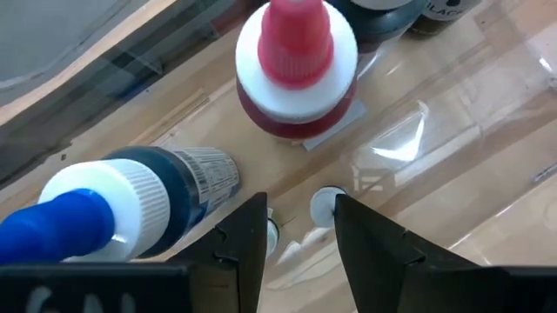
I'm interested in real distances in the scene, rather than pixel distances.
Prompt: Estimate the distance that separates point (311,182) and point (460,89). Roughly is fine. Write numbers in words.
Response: Ninety-six millimetres.

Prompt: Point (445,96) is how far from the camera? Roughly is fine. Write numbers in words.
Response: One hundred fifty-two millimetres.

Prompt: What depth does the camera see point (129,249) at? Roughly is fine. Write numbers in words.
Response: Sixty-five millimetres.

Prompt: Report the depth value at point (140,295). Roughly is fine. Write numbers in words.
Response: Thirty-six millimetres.

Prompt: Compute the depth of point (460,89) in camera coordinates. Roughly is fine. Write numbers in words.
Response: One hundred fifty-two millimetres.

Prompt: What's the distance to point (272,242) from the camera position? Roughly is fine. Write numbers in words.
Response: One hundred fifty-five millimetres.

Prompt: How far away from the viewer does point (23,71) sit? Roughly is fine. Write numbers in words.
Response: One hundred sixty-five millimetres.

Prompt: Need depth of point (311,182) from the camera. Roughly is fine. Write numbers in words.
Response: One hundred fifty-nine millimetres.

